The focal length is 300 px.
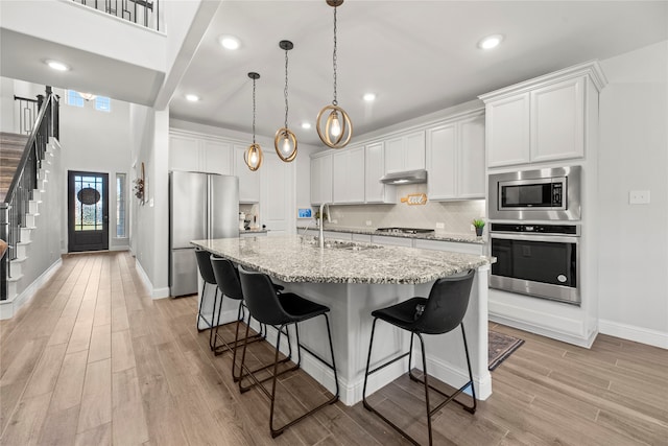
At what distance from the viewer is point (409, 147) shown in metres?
4.46

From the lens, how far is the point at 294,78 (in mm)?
3396

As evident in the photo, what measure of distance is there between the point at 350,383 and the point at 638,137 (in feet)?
11.0

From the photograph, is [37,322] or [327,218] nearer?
[37,322]

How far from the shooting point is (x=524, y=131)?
2.99 metres

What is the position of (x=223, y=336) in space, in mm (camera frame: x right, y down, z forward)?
(-1040, 1074, 2828)

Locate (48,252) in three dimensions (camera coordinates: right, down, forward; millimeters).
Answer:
(-5100, 522, 5352)

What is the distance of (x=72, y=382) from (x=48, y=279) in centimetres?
428

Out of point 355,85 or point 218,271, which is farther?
point 355,85

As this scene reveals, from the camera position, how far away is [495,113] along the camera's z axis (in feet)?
10.5

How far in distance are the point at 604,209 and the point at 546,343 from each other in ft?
4.70

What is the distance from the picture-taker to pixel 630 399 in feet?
6.28

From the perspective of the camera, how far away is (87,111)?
8.62 m

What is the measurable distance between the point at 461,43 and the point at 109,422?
3770mm

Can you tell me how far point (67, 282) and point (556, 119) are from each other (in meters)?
7.09

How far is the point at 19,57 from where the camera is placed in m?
2.73

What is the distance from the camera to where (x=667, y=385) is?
2061 mm

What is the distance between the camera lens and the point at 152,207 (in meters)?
4.25

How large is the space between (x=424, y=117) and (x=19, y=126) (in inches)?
314

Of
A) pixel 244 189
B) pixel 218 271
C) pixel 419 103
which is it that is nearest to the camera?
pixel 218 271

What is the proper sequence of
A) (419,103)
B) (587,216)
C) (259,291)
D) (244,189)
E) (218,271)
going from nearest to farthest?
1. (259,291)
2. (218,271)
3. (587,216)
4. (419,103)
5. (244,189)

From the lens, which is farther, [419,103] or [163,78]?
[419,103]

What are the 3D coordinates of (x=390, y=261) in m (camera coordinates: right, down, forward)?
(0.35, 0.23, 1.82)
